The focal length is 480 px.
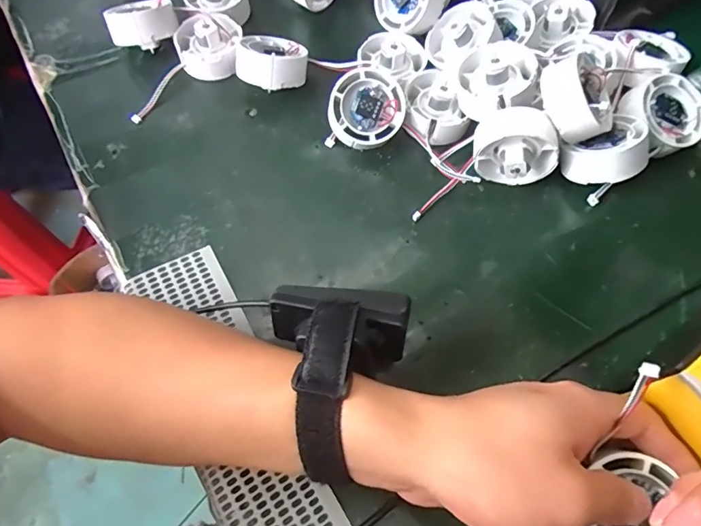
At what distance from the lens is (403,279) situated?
31.1 centimetres

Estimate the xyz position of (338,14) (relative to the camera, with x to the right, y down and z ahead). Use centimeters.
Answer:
(-1.1, -23.2, 44.0)

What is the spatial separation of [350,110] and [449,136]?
77mm

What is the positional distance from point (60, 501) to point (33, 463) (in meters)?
0.100

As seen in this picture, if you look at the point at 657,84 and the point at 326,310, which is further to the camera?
the point at 657,84

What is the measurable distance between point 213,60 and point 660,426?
0.385 m

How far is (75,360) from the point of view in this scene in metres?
0.226

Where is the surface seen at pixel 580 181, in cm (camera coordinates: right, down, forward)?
(15.7, -5.6, 32.7)

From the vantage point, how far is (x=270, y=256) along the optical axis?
0.328 metres

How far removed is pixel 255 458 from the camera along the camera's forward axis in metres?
0.235

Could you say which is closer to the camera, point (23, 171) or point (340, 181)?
point (340, 181)

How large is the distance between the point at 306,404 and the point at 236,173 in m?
0.200

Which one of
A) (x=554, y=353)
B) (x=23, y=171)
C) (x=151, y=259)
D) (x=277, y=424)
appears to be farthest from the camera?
(x=23, y=171)

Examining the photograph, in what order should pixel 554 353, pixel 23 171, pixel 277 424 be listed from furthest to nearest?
pixel 23 171
pixel 554 353
pixel 277 424

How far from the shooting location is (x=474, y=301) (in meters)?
0.300

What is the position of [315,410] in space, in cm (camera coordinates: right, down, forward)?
(-1.5, 6.4, 21.3)

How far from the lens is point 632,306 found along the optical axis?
11.99 inches

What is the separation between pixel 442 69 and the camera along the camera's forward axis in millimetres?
367

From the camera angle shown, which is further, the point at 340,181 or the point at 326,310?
the point at 340,181

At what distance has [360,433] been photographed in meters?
0.207

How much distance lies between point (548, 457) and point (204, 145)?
30.9 centimetres

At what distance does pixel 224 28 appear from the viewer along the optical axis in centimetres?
39.7

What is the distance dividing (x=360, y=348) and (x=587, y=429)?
101 millimetres
